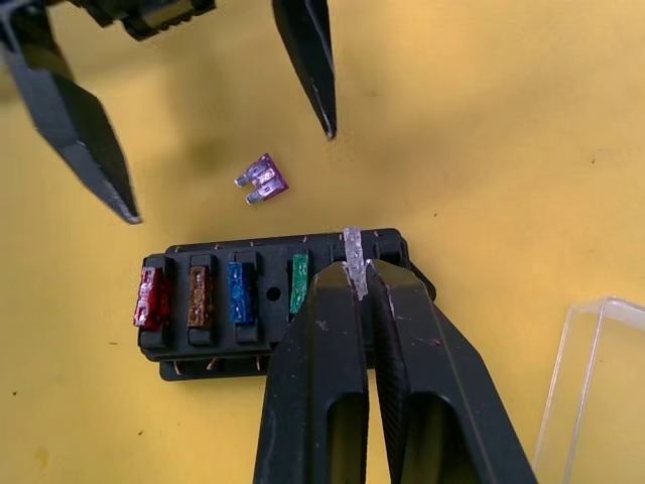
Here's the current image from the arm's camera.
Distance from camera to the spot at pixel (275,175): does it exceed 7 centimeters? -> Yep
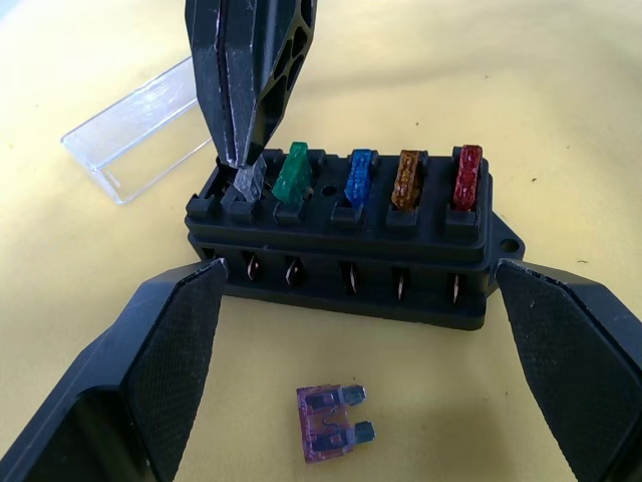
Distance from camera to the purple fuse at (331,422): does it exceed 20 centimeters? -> Nope
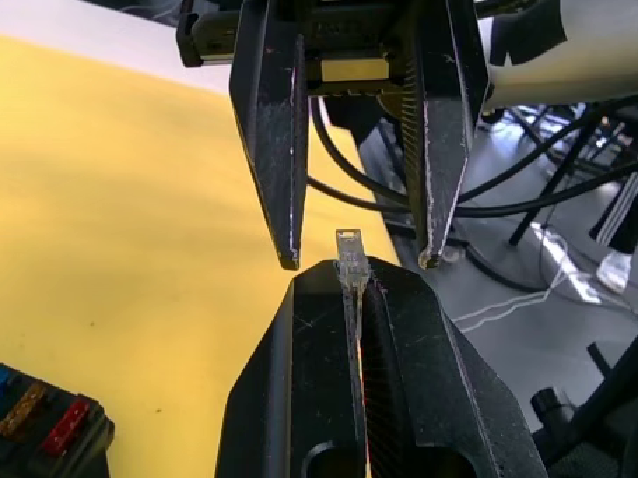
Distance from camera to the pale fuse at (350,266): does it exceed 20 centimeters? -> Nope
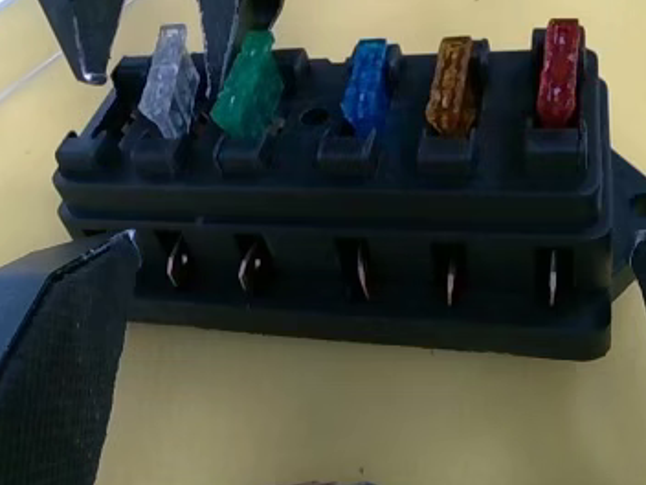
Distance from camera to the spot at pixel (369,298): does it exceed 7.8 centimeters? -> Yep
